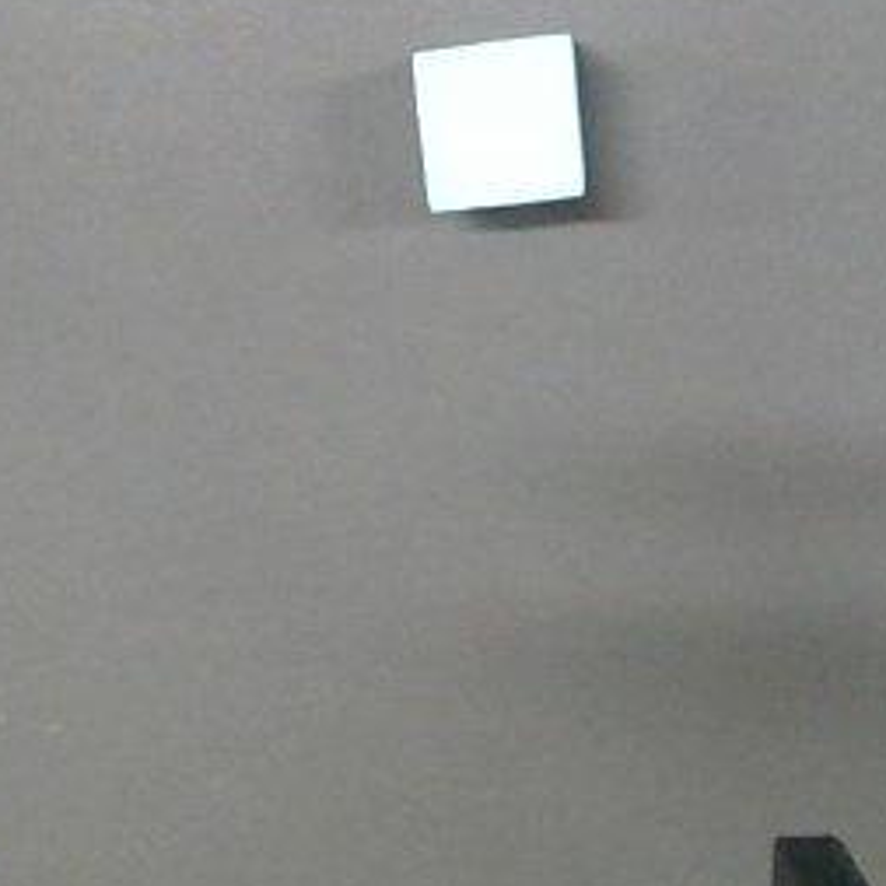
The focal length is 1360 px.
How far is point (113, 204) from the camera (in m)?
0.582
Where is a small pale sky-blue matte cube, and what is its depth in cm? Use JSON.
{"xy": [502, 120], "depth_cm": 53.2}
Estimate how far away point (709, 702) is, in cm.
60.6
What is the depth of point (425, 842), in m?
0.637
